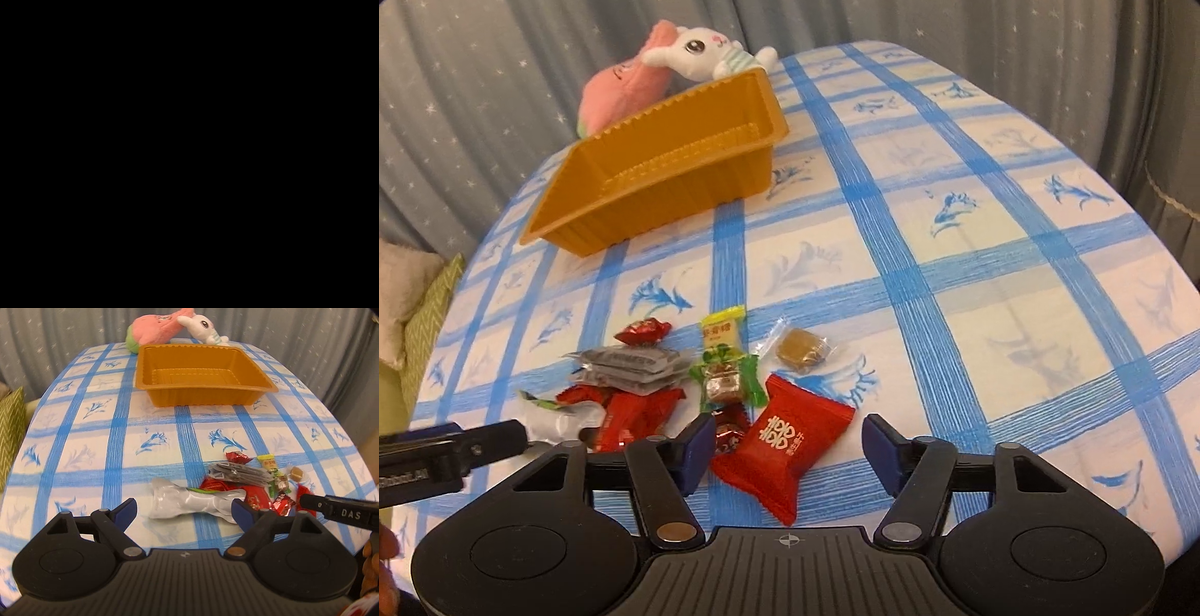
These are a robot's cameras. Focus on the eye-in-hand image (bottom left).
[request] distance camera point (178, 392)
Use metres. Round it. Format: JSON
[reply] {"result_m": 0.29}
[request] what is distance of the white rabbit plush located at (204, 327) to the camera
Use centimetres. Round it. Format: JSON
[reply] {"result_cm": 42}
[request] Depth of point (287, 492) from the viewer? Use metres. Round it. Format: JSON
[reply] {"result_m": 0.23}
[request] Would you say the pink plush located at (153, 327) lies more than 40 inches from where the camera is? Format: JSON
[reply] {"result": false}
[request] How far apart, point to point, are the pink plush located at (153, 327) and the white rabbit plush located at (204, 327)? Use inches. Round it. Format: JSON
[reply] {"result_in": 6}
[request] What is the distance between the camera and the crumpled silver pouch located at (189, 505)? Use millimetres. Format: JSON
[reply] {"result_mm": 195}
